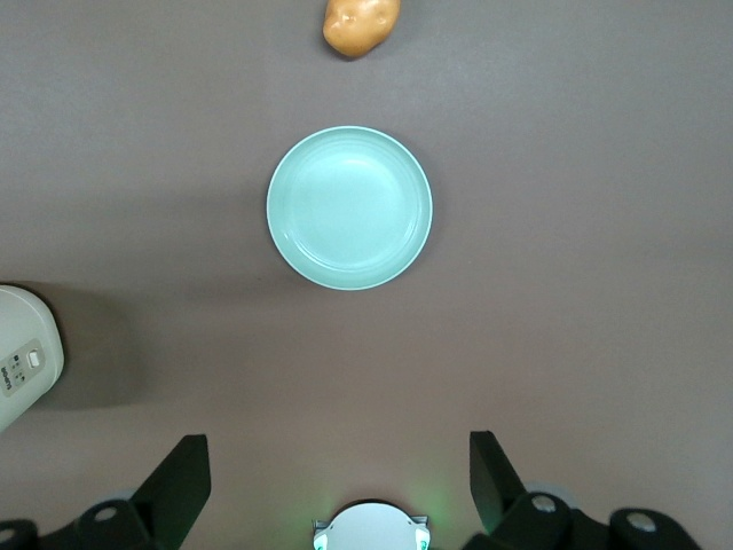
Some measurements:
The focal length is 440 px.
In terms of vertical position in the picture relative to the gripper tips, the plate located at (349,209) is further up.
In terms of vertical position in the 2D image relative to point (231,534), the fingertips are further up.
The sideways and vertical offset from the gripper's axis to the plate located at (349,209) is 1.9 cm to the left and 8.5 cm up.
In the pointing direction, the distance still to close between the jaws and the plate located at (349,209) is 40.4 cm.
